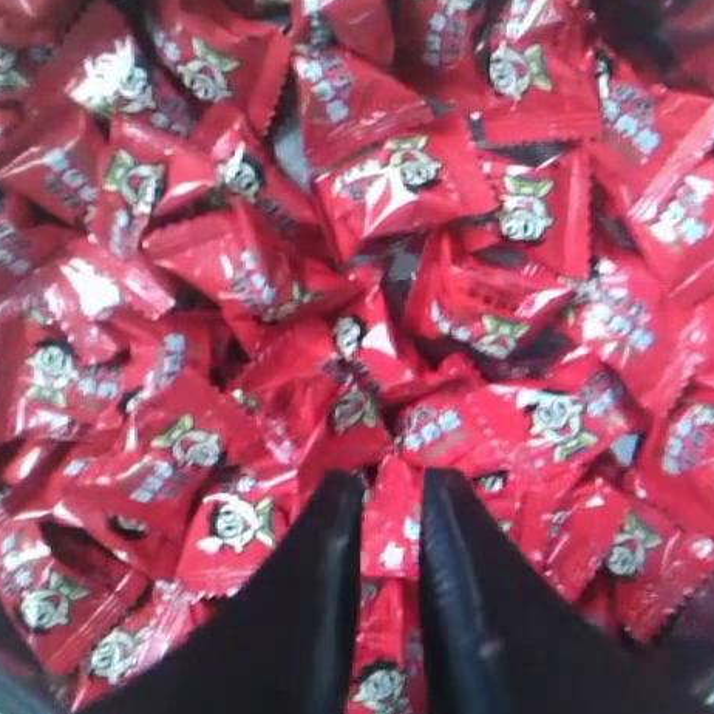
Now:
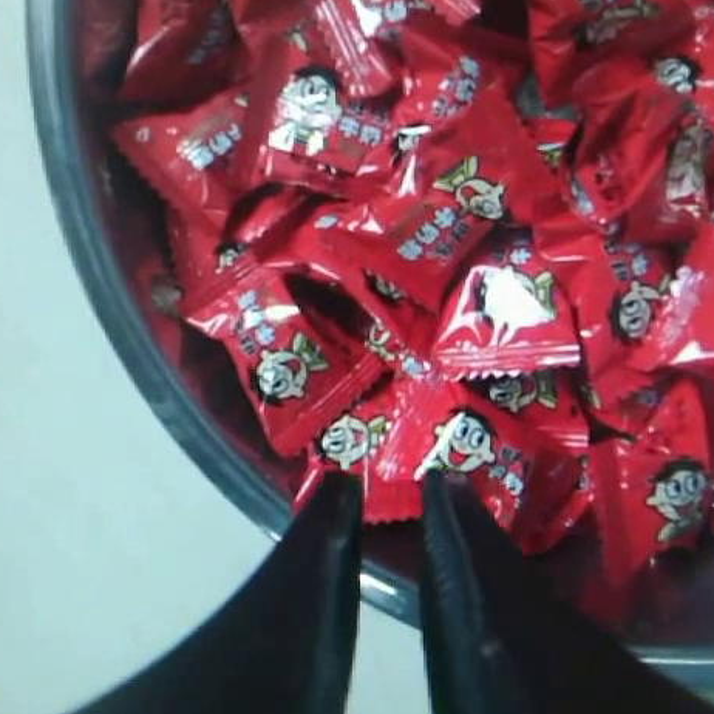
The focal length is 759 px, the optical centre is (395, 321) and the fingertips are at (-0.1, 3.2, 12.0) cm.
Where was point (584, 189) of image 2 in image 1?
[284, 433]
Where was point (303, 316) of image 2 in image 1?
[56, 556]
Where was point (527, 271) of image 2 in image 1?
[251, 498]
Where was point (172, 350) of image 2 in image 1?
out of view
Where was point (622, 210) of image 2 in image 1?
[305, 459]
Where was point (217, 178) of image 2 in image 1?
out of view
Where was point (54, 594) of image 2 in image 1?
out of view
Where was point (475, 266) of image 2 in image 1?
[207, 496]
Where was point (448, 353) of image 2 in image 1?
[192, 573]
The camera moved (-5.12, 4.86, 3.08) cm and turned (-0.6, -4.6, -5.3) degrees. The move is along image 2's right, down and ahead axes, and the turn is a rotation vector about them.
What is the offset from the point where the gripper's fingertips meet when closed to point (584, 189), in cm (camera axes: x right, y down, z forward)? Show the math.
In image 1: (284, 433)
Lens distortion: small
Without the rotation = (284, 433) rotated by (0.6, 4.6, 5.3) degrees = (336, 416)
Disparity in x = 336 - 584 = -248 px
Pixels from centre = 336 - 395 = -59 px
Depth = (focal length * move right - pixels from centre * move ahead) / disparity = (759 * (-5.12) - (-59) * 3.08) / (-248) = (-3886.08 - (-181.72)) / (-248) = -3704.36 / (-248) = 14.9 cm
Right of the camera = (x - centre x) * depth / focal length = (584 - 395) * 14.9 / 759 = 3.7 cm
Down from the camera = (y - centre y) * depth / focal length = (189 - 321) * 14.9 / 759 = -2.6 cm
Offset = (right, down, depth) - fingertips = (3.7, -2.6, 14.9) - (-0.1, 3.2, 12.0) = (3.8, -5.8, 2.9) cm
Is that point where the fingertips would close? no
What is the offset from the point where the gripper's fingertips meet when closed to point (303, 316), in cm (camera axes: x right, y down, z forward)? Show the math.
In image 1: (56, 556)
Lens distortion: small
Without the rotation = (56, 556) rotated by (0.6, 4.6, 5.3) degrees = (109, 511)
Disparity in y = 511 - 316 = 195 px
Pixels from centre = 511 - 321 = 190 px
Depth = (focal length * move down - pixels from centre * move ahead) / disparity = (759 * 4.86 - 190 * 3.08) / 195 = (3688.74 - 585.2) / 195 = 3103.54 / 195 = 15.9 cm
Right of the camera = (x - centre x) * depth / focal length = (303 - 395) * 15.9 / 759 = -1.9 cm
Down from the camera = (y - centre y) * depth / focal length = (316 - 321) * 15.9 / 759 = -0.1 cm
Offset = (right, down, depth) - fingertips = (-1.9, -0.1, 15.9) - (-0.1, 3.2, 12.0) = (-1.8, -3.3, 3.9) cm
Is that point where the fingertips would close? no
